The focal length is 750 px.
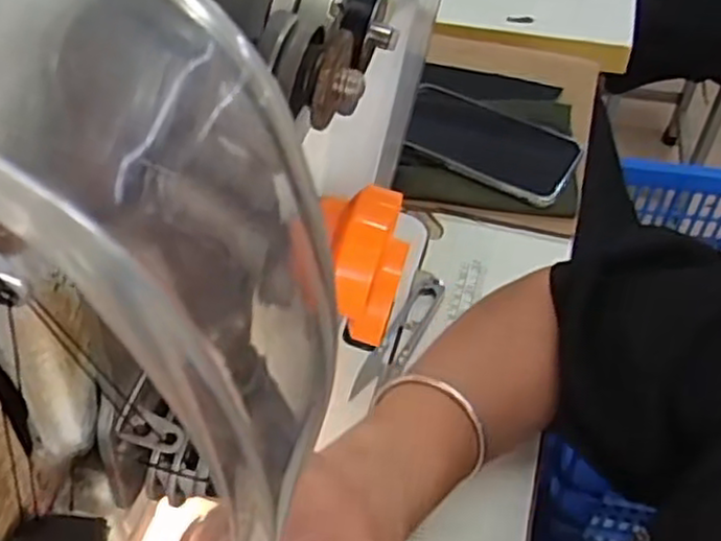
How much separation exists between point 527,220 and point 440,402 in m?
0.269

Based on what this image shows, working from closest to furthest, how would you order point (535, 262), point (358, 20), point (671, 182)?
point (358, 20) → point (535, 262) → point (671, 182)

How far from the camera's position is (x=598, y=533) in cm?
85.2

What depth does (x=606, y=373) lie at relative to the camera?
15.91 inches

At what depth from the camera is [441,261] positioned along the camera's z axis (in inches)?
23.57

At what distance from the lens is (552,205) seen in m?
0.609

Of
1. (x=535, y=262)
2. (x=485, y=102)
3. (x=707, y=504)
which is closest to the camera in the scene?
(x=707, y=504)

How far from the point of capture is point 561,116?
67.1cm

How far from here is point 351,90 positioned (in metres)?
0.124

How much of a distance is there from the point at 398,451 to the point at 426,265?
255 millimetres

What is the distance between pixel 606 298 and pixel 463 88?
0.329 metres

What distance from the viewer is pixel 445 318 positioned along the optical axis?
562 millimetres

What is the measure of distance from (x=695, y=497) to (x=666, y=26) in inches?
47.68

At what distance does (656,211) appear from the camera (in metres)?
0.977

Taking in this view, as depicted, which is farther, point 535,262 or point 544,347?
point 535,262

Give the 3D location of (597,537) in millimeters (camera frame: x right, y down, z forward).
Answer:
(268, 302, 854)

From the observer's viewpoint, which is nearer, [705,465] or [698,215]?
[705,465]

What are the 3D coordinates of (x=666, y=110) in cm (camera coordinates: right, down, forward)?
(71.9, -37.7, 176.4)

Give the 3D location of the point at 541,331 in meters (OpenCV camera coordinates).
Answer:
(0.100, 0.034, 0.416)

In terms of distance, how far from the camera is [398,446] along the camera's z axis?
1.195ft

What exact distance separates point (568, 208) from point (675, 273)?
0.205 m

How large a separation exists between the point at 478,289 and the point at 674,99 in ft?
4.536

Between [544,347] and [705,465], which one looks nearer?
[705,465]
